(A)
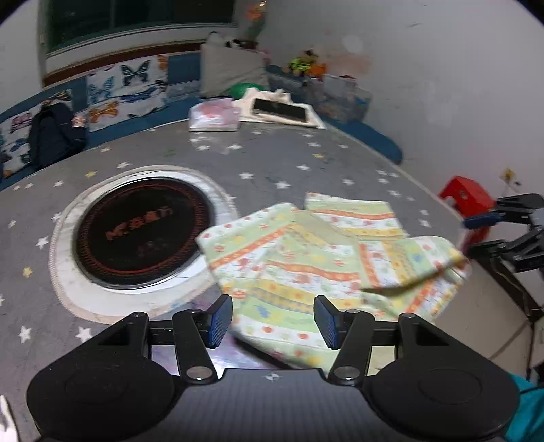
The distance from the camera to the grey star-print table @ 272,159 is 50.7 cm.
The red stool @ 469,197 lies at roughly 100.2 cm from the camera.
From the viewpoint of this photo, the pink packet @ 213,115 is 55.4 cm away.
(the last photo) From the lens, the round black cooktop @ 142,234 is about 33.1 cm away.
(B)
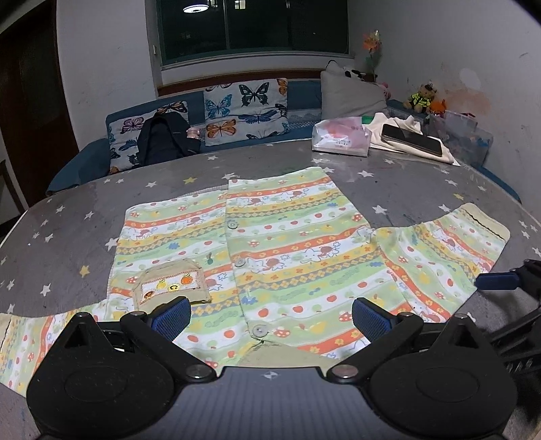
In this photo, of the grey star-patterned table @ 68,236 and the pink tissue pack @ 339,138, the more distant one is the pink tissue pack.
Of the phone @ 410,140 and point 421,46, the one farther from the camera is point 421,46.
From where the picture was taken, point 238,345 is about 19.3 cm away.
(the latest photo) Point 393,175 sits 42.3 cm from the camera.
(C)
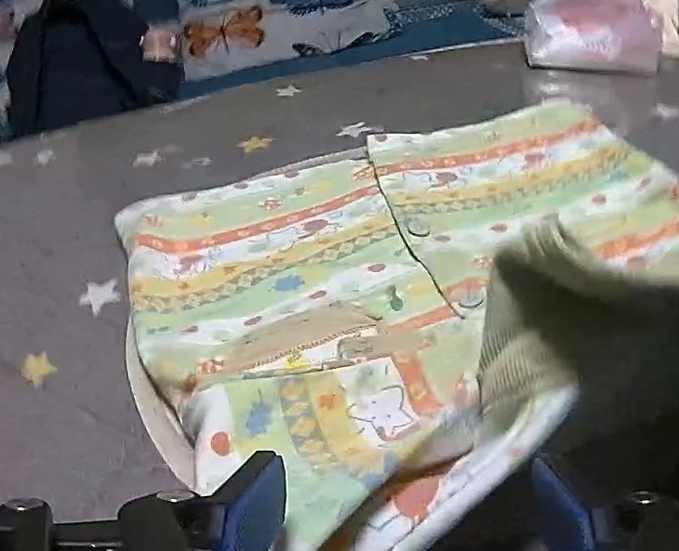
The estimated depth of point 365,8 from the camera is 176.1 cm.
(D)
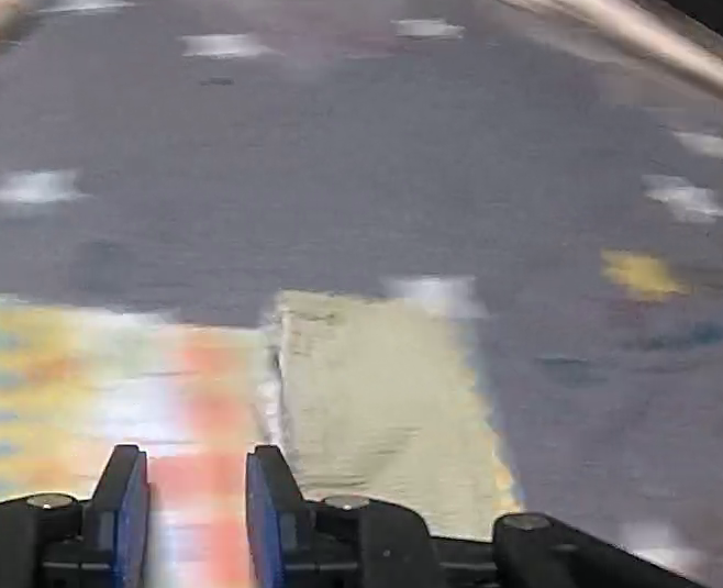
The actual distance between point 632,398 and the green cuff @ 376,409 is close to 8.7 cm.
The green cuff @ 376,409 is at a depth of 16.6 cm.
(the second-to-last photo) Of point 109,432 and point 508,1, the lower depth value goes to point 109,432.
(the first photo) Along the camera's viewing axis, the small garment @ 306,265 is 28.1 cm out.
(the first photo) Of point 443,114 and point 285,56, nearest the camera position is point 443,114.
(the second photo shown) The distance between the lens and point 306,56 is 207.4 cm.
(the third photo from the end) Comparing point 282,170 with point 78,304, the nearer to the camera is point 78,304.
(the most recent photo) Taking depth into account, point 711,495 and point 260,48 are 24.0 cm apart.
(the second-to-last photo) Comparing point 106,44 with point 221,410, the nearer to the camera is point 221,410.
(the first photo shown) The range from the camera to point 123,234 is 32.7 cm.
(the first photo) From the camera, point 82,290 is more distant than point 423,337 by 17.3 cm.
